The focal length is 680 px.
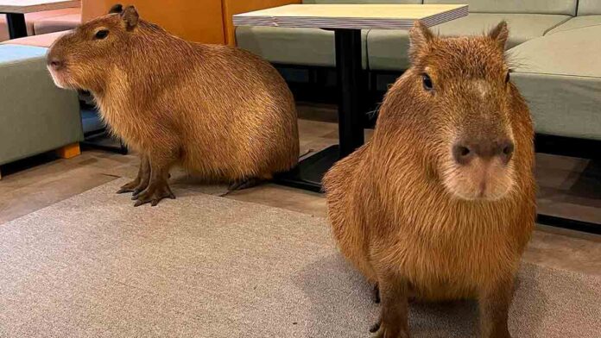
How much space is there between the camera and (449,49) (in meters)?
1.37

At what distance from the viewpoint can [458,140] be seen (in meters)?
1.23

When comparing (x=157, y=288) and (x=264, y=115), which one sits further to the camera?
(x=264, y=115)

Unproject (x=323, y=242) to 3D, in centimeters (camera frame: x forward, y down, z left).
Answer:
(236, 26, -8)

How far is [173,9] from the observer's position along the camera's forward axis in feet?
11.1

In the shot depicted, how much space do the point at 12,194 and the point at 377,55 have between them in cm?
186

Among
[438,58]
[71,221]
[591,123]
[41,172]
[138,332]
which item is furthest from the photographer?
[41,172]

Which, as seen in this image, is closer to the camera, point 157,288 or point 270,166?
point 157,288

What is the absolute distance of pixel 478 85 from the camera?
1.30 m

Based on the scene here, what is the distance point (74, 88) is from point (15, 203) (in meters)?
0.59

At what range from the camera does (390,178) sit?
148cm

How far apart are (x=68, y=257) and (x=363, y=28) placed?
4.45 ft

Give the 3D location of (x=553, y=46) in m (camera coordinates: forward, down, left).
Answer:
(2.59, -0.47, -0.97)

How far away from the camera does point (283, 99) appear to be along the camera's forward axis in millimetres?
3037

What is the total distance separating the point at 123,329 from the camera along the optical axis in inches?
74.9

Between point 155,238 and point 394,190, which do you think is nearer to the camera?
point 394,190

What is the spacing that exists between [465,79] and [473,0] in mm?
2638

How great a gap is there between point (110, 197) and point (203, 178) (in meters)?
0.43

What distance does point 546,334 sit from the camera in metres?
1.77

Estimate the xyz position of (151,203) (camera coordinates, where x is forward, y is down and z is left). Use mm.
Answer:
(2836, 143, 624)

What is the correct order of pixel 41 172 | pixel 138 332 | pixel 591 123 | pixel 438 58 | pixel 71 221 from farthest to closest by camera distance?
pixel 41 172, pixel 71 221, pixel 591 123, pixel 138 332, pixel 438 58

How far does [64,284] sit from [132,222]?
0.52 metres

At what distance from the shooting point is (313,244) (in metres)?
2.36
